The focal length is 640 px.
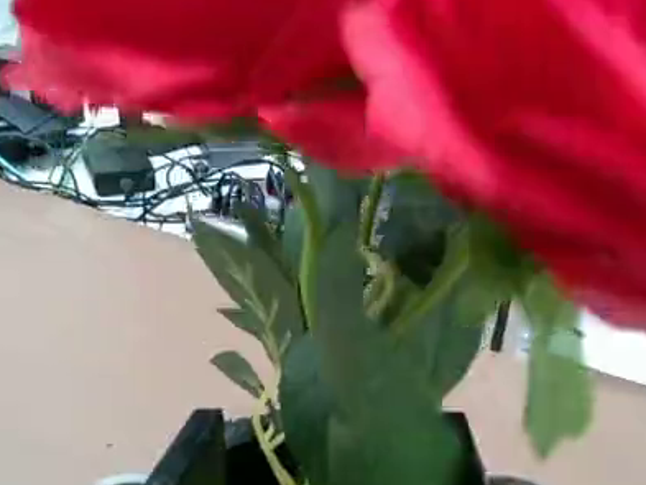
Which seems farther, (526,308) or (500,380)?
(500,380)

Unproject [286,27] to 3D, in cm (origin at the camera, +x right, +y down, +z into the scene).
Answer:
(-0.5, -3.2, 9.5)

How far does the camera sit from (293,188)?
133 mm

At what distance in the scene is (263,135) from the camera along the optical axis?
3.97 inches

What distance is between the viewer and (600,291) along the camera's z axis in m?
0.094

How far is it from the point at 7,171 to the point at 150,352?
499 millimetres

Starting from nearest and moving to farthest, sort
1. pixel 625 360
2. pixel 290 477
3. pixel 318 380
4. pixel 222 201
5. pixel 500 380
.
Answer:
pixel 318 380 → pixel 290 477 → pixel 500 380 → pixel 625 360 → pixel 222 201

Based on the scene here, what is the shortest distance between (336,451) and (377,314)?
0.034 m

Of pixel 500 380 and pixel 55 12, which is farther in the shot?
pixel 500 380

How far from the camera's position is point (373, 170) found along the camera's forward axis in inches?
3.75

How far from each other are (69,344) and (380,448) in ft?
1.714

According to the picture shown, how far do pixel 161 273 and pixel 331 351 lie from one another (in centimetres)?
60.7

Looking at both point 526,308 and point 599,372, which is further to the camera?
point 599,372

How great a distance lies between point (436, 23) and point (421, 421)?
0.084 meters

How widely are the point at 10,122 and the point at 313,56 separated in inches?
40.34

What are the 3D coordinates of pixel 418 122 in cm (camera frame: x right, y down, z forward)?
(1.3, -1.6, 8.6)

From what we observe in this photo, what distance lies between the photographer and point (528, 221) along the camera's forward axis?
0.091 m

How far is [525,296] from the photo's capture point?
0.107m

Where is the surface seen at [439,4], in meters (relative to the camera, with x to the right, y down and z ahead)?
(0.016, -0.033, 0.086)

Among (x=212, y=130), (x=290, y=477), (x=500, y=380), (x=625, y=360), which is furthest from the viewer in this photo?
(x=625, y=360)

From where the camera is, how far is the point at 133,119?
10.4cm

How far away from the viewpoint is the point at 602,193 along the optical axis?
0.087 metres

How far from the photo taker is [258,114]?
0.325ft
